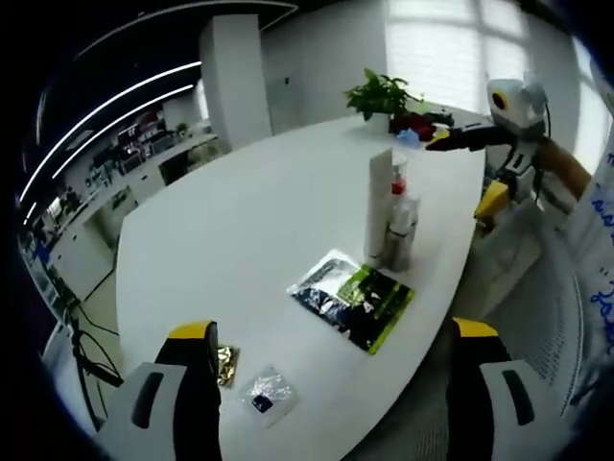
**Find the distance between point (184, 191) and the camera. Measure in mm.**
664 millimeters.

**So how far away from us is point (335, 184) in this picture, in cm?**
55.3 centimeters.

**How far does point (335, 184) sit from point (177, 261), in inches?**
17.8 inches.

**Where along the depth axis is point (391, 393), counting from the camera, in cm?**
17.8 centimeters.

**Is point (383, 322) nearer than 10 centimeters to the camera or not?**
No.

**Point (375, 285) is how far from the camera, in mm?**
295 millimeters.

